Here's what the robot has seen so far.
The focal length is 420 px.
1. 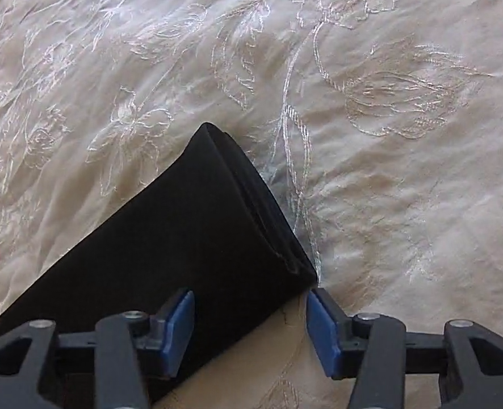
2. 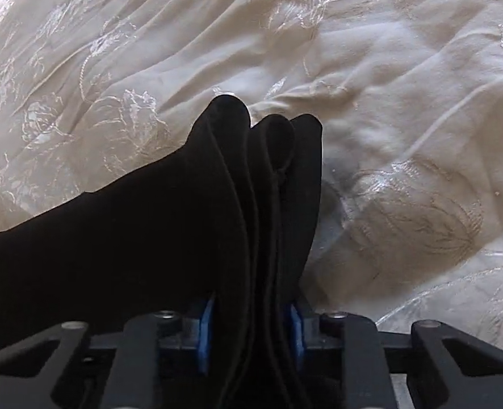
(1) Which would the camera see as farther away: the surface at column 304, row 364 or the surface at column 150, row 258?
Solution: surface at column 150, row 258
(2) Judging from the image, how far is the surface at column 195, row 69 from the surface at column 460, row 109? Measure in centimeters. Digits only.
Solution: 15.2
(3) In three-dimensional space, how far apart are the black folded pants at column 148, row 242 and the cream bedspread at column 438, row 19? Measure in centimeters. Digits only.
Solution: 16.7
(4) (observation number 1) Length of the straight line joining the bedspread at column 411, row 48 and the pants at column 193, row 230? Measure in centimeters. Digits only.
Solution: 12.8
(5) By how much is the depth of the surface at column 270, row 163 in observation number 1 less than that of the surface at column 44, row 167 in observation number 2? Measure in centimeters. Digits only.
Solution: 9.6
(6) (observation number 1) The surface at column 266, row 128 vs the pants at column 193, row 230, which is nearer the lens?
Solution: pants at column 193, row 230
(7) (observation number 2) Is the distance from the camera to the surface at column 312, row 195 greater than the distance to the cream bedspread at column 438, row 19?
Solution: Nope
